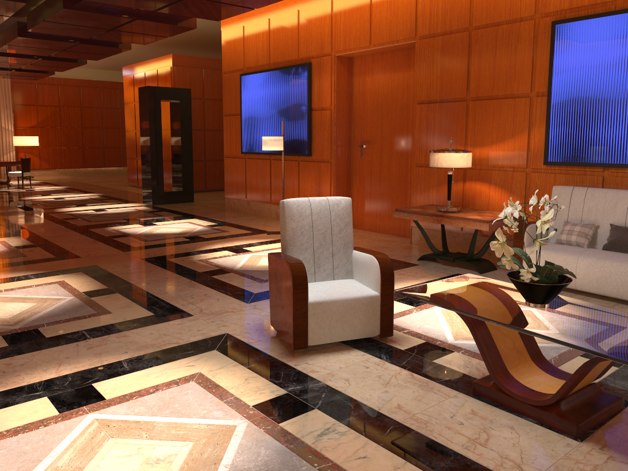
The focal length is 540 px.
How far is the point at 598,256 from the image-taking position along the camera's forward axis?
4756 mm

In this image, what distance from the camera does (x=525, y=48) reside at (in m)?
5.79

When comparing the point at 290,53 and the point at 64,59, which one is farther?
the point at 64,59

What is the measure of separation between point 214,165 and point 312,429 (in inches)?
493

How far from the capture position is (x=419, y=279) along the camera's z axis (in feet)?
17.9

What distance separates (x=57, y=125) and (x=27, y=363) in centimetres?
1981

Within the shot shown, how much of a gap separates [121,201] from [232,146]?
351 cm

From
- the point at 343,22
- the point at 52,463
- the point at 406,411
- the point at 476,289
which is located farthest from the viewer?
the point at 343,22

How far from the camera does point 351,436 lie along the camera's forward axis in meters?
2.56

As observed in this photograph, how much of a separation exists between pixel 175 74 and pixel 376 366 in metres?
11.9

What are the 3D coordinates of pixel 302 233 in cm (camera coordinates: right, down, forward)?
(-8, 14, 388)

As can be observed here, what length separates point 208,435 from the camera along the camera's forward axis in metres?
2.56

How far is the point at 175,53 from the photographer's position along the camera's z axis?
17.6 m

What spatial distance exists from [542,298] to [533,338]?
0.43 meters

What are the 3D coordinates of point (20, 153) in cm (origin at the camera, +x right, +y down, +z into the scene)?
(-1091, -224, 2021)

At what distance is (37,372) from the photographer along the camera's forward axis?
3.25 metres

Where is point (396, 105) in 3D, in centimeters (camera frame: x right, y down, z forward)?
(117, -153, 772)

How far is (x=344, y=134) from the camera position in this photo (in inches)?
330

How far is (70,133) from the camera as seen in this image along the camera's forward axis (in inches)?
837

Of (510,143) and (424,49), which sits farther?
(424,49)

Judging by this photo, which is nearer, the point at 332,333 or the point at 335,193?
the point at 332,333

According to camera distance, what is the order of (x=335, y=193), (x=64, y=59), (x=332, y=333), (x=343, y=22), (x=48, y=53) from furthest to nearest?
1. (x=64, y=59)
2. (x=48, y=53)
3. (x=335, y=193)
4. (x=343, y=22)
5. (x=332, y=333)

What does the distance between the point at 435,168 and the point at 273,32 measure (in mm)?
4072
